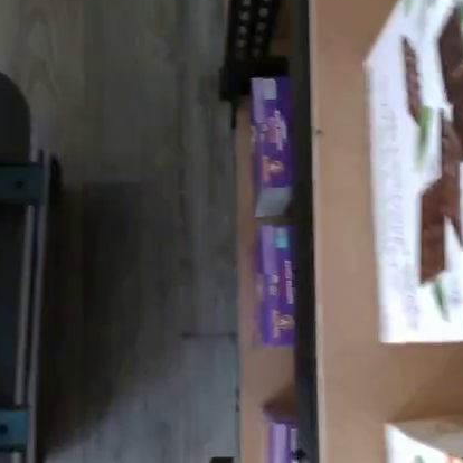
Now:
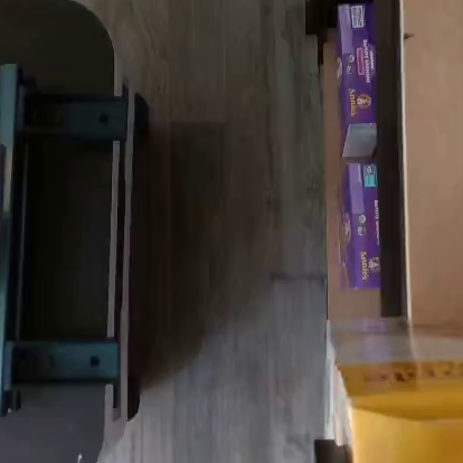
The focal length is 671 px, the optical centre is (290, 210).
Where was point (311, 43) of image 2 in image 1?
[225, 108]
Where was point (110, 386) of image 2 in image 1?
[17, 454]
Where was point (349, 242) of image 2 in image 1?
[261, 301]
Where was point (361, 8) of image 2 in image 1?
[273, 81]
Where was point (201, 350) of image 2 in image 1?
[110, 413]
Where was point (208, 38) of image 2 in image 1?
[123, 101]
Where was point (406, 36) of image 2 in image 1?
[317, 132]
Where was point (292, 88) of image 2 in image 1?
[205, 151]
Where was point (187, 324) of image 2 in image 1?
[96, 387]
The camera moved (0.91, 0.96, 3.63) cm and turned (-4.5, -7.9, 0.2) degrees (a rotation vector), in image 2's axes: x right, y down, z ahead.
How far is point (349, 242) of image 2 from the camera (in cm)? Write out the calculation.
In image 1: (261, 301)
Lens distortion: small
Without the rotation = (261, 301) rotated by (4.5, 7.9, -0.2) degrees = (354, 248)
Parallax in y = 248 − 242 = 6 px, too small to triangulate
Depth by eye ≈ 76.0 cm
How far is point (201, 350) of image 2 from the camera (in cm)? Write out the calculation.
In image 1: (110, 413)
Lens distortion: small
Without the rotation = (110, 413) rotated by (4.5, 7.9, -0.2) degrees = (209, 353)
Parallax in x = 209 − 201 = 8 px, too small to triangulate
Depth by eye ≈ 99.0 cm
